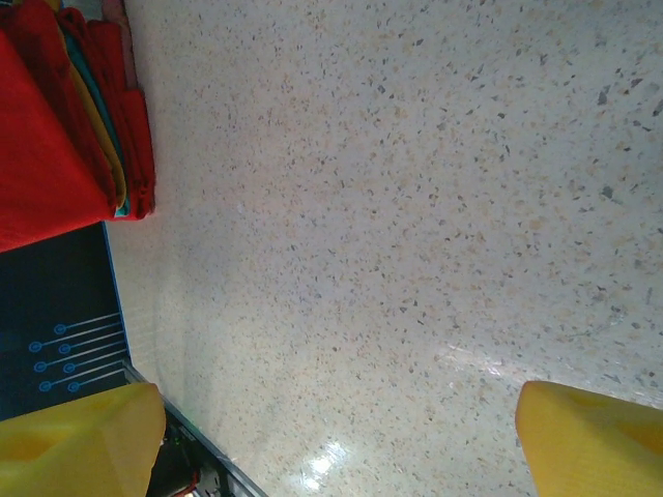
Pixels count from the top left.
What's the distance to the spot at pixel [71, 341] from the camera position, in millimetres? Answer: About 702 millimetres.
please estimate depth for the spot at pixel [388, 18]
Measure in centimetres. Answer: The camera is 18.9 centimetres from the spot at pixel [388, 18].
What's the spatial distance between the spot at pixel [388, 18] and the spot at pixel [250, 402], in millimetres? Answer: My estimate is 334 millimetres.
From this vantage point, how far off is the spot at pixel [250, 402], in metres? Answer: Maybe 0.382 metres.
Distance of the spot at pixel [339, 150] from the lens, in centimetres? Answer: The camera is 23.0 centimetres from the spot at pixel [339, 150].
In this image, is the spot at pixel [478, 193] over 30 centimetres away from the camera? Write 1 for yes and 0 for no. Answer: 0
